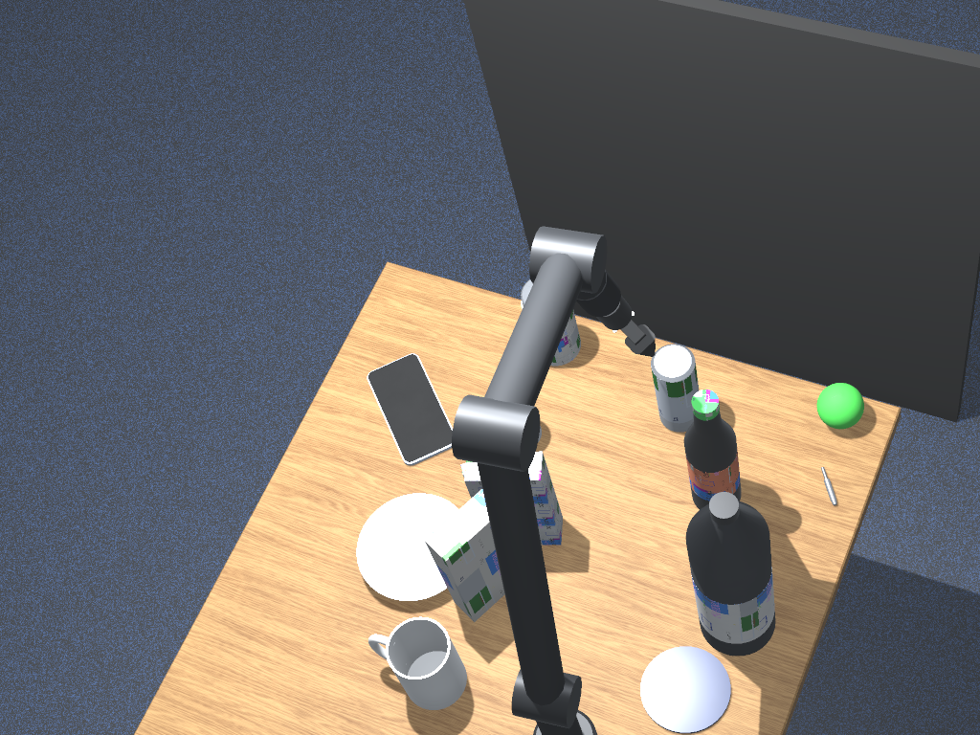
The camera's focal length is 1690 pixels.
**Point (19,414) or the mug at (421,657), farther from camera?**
Point (19,414).

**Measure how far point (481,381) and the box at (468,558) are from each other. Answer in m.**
0.35 m.

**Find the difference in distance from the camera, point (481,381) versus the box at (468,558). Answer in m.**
0.29 m.

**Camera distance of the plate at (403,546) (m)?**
2.09 m.

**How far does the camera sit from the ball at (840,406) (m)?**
2.03 m.

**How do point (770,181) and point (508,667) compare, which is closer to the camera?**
Point (508,667).

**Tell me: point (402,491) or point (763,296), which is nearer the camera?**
Point (402,491).

